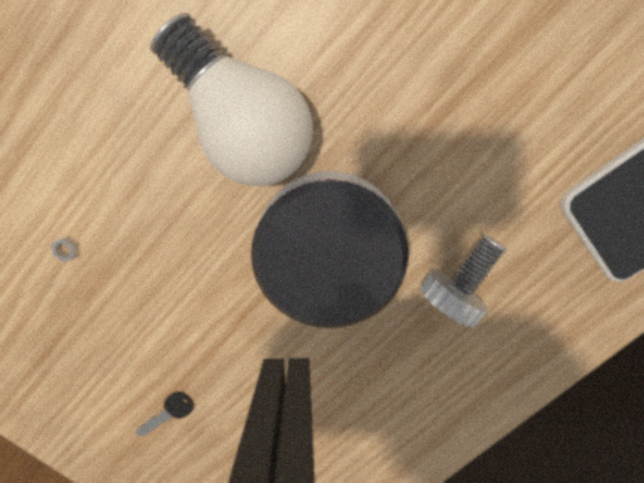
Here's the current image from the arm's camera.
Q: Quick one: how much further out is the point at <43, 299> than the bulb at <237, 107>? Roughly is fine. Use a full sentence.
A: Taking the bulb at <237, 107> as the reference, the point at <43, 299> is farther away by 9 cm.
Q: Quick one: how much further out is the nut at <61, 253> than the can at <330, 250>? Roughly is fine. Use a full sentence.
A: Taking the can at <330, 250> as the reference, the nut at <61, 253> is farther away by 4 cm.
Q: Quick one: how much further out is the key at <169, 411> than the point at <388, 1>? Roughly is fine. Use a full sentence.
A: Taking the point at <388, 1> as the reference, the key at <169, 411> is farther away by 8 cm.
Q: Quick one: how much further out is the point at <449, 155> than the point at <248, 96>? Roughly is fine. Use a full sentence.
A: Taking the point at <248, 96> as the reference, the point at <449, 155> is farther away by 6 cm.
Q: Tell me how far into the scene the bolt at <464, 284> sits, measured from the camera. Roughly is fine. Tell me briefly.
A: The scene depth at the bolt at <464, 284> is 25 cm.
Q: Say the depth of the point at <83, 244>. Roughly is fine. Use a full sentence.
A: Relative to the camera, the point at <83, 244> sits at a depth of 28 cm.
